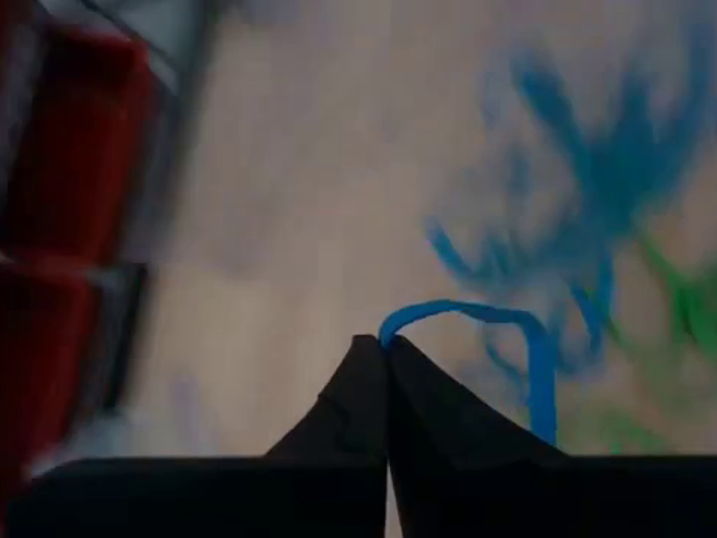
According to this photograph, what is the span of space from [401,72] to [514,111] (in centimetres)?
9.2

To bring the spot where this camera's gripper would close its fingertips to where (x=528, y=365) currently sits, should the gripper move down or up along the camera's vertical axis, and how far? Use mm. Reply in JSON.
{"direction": "down", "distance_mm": 33}

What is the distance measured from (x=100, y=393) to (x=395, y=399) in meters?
0.405

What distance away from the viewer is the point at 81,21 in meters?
1.088

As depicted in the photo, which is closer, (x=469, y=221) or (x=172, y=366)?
(x=469, y=221)

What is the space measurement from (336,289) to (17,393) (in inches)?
41.24

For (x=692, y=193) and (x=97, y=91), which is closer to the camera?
(x=692, y=193)

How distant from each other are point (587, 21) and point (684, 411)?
0.741 feet

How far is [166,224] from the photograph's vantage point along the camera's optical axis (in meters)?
0.438

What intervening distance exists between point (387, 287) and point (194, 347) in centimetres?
17.5

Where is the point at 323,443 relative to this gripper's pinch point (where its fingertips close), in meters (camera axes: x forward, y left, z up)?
(-0.049, 0.012, -0.002)

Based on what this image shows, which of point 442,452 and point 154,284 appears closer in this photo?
point 442,452

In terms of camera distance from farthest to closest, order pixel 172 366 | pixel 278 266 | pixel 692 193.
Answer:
pixel 172 366
pixel 278 266
pixel 692 193

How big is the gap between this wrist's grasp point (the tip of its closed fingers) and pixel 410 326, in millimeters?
199

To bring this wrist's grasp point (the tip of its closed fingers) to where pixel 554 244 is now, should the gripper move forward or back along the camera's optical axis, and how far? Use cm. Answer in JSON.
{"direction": "forward", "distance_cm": 16.5}

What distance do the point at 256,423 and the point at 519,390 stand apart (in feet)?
0.607

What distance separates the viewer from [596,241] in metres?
0.265

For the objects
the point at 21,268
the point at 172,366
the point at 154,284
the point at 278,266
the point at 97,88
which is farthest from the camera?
the point at 97,88

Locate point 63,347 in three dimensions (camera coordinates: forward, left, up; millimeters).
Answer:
(1062, 665, -177)

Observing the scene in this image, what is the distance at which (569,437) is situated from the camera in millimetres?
251

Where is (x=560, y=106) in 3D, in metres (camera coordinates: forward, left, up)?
(0.291, -0.120, 0.096)

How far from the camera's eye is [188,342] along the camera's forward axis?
393 mm

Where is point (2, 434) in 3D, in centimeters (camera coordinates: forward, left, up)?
(101.6, 77.6, -36.0)

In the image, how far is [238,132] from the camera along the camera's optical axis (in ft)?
1.371

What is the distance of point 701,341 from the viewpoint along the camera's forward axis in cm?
23.1

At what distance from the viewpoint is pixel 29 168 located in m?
1.080

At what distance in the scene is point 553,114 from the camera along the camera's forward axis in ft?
0.957
